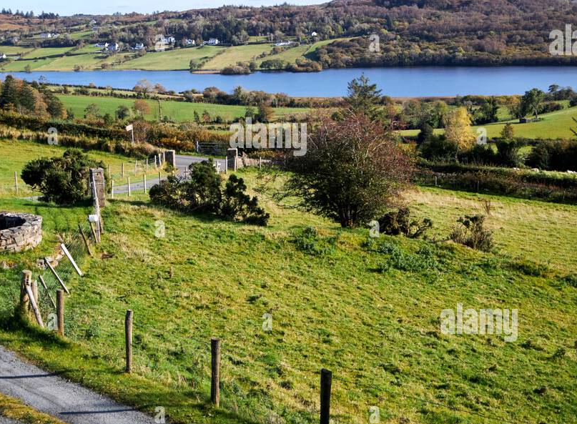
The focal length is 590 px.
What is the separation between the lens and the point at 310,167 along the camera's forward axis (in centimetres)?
2857

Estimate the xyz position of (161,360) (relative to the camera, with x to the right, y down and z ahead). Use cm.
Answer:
(-271, 315, 1262)

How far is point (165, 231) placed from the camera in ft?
78.7

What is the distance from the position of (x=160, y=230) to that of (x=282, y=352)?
10993mm

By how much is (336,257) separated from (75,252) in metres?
9.53

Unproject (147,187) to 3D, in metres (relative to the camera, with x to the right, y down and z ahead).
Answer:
(-8.26, -1.44, 34.00)

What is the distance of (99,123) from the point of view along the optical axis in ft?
180

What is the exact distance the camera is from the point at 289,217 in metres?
30.2

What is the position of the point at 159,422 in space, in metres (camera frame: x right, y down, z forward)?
(-2.05, 3.32, 9.48)

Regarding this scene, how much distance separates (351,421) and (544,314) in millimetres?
10666

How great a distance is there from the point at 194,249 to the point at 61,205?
23.4 feet

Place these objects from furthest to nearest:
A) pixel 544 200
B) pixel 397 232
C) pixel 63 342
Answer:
pixel 544 200 → pixel 397 232 → pixel 63 342

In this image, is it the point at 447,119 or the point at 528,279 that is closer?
the point at 528,279

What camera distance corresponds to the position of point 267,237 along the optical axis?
24.4 m

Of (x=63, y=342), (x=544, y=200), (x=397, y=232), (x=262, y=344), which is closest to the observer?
(x=63, y=342)

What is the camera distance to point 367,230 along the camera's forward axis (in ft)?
89.6

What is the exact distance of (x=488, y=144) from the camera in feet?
186

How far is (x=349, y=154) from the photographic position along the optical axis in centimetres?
2734

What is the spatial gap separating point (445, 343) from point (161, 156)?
3140 centimetres

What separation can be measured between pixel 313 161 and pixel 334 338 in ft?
45.2

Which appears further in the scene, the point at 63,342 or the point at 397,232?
the point at 397,232

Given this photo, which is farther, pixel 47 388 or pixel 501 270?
pixel 501 270

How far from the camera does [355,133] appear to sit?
1068 inches
